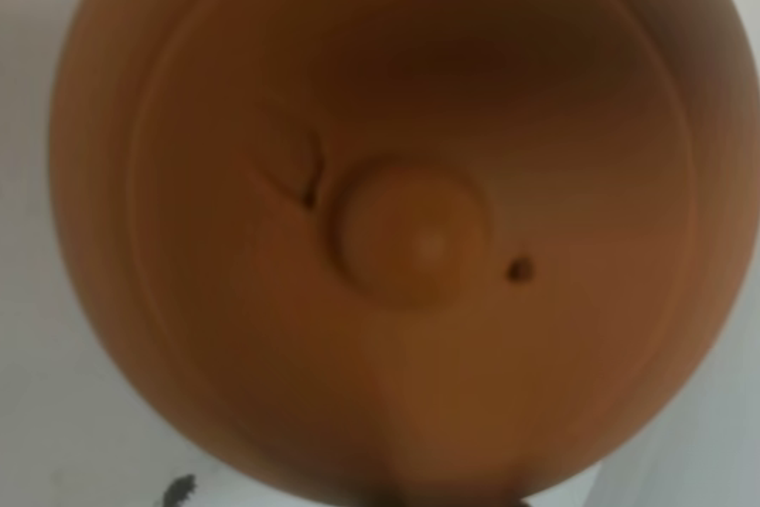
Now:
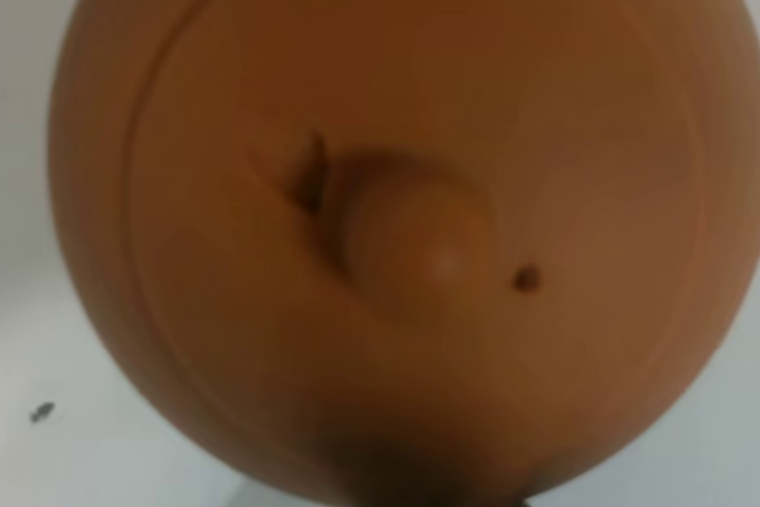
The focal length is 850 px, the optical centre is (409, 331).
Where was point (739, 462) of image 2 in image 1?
out of view
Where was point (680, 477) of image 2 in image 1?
out of view
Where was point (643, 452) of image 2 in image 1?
out of view
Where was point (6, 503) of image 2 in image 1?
out of view
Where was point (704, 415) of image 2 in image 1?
out of view
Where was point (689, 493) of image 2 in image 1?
out of view
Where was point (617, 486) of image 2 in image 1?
out of view
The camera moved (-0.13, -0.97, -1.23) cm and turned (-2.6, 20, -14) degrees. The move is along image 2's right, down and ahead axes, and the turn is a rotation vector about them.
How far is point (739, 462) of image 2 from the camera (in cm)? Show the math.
Same point in image 1: out of view, so can't triangulate
Depth ~ 40.7 cm
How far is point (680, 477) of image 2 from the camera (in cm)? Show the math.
Same point in image 1: out of view, so can't triangulate
Depth ~ 41.6 cm
